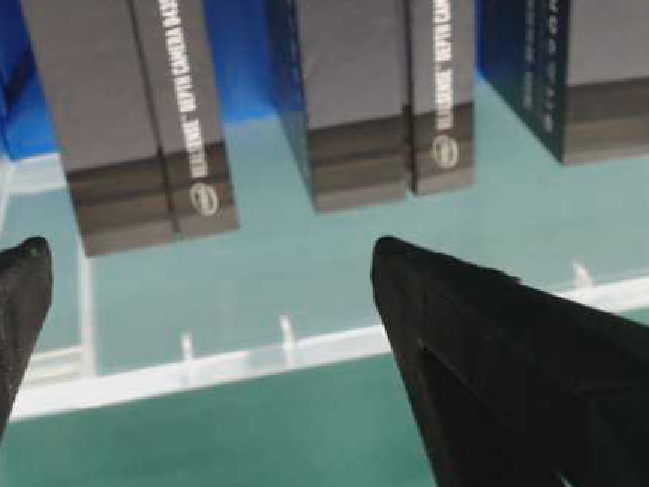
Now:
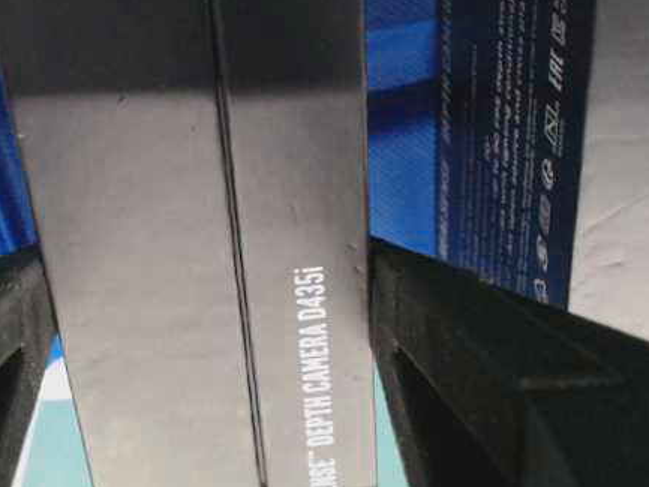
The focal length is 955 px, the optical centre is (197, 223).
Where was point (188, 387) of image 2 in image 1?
[102, 70]
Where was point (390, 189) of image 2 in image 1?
[235, 21]
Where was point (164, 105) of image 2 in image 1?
out of view
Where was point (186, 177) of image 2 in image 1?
out of view
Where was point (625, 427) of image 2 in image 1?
on the gripper
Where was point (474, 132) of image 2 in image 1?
out of view
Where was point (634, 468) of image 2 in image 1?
on the gripper
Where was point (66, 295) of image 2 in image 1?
[31, 13]
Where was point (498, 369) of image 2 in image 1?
on the gripper
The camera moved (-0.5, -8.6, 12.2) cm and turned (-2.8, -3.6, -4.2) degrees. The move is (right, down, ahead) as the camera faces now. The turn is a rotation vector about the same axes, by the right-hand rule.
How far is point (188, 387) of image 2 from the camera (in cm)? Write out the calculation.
Match in image 1: (102, 70)
Lens distortion: small
Without the rotation = (102, 70) rotated by (2.8, 3.6, 4.2) degrees = (175, 18)
Parallax in y = 18 − 387 = -369 px
Pixels from centre = 18 − 223 = -205 px
Depth = (focal length × move down − pixels from centre × move ahead) / parallax = (955 × (-8.6) − (-205) × 12.2) / (-369) = (-8213 − (-2501)) / (-369) = -5712 / (-369) = 15.5 cm
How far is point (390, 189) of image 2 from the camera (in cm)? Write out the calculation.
Match in image 1: (235, 21)
Lens distortion: small
Without the rotation = (235, 21) rotated by (2.8, 3.6, 4.2) degrees = (313, -24)
Parallax in y = -24 − 189 = -213 px
Pixels from centre = -24 − 223 = -247 px
Depth = (focal length × move down − pixels from centre × move ahead) / parallax = (955 × (-8.6) − (-247) × 12.2) / (-213) = (-8213 − (-3013.4)) / (-213) = -5199.6 / (-213) = 24.4 cm
